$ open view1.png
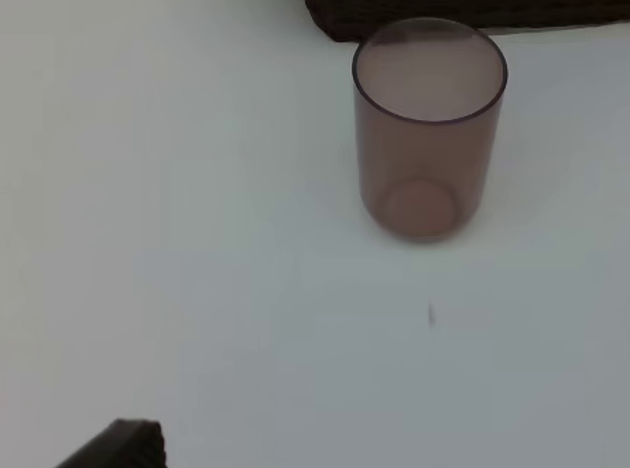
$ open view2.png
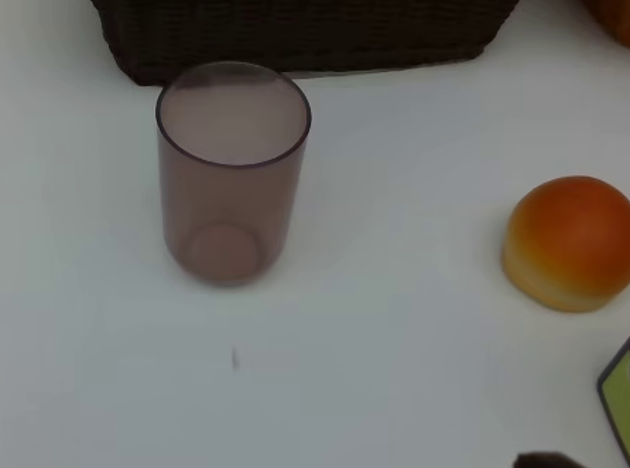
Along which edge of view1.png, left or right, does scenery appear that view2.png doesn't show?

left

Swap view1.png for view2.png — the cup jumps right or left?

left

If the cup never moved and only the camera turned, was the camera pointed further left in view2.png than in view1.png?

no

